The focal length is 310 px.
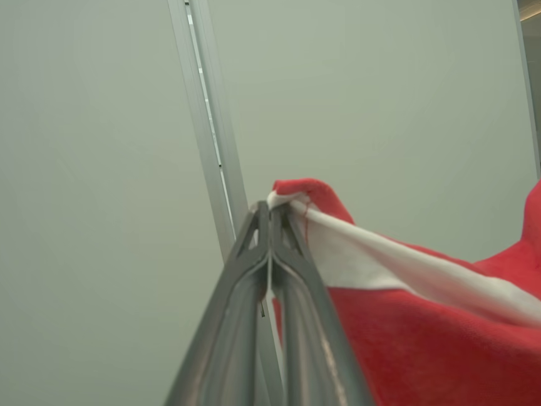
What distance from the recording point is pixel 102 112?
0.52 meters

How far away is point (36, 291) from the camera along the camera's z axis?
49.0cm

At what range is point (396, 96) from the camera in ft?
2.51

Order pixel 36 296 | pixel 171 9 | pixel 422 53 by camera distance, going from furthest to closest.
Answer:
pixel 422 53 > pixel 171 9 > pixel 36 296

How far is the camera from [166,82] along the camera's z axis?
0.56m

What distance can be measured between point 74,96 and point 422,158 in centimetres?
79.0

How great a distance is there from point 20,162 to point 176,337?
41.0 centimetres

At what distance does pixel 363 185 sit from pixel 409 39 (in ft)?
1.30

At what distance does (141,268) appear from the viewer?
0.55m

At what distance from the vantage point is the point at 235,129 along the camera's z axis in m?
0.62

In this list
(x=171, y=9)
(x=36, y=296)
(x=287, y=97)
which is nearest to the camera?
(x=36, y=296)

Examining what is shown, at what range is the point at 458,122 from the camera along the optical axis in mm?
843

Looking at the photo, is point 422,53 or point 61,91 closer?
point 61,91

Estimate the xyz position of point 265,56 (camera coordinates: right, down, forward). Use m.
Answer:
(-0.011, -0.311, 0.636)

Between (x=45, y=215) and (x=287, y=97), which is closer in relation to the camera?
(x=45, y=215)

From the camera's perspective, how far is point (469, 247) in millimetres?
872

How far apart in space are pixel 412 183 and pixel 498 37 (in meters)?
0.54

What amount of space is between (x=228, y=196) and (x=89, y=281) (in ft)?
0.95

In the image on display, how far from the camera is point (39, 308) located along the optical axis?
49.3 centimetres

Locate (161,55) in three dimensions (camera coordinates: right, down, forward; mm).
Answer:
(-203, -277, 555)

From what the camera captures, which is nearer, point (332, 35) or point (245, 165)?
point (245, 165)

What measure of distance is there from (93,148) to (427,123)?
78.0cm

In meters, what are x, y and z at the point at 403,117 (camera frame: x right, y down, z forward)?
(0.335, -0.216, 0.774)
